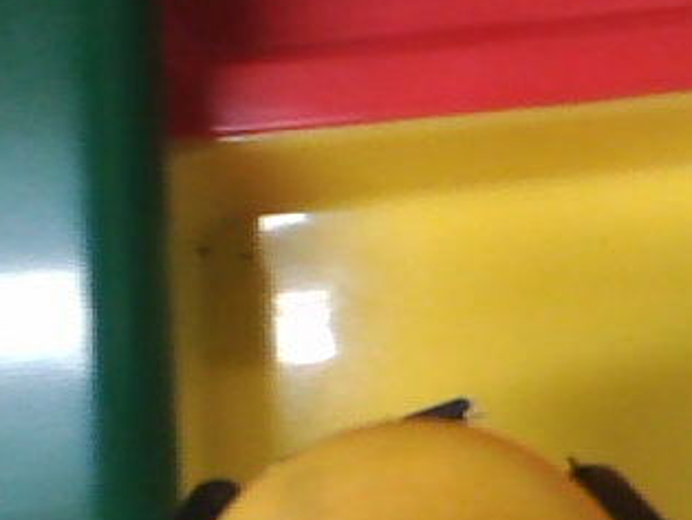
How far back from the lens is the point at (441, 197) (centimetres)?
24.1 cm.

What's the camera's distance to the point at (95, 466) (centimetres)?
17.6 cm.

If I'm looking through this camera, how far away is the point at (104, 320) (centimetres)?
17.7 cm.

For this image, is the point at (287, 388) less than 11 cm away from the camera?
Nope.

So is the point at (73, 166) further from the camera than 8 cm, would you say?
Yep.

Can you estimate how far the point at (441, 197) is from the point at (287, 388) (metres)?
0.055 m.

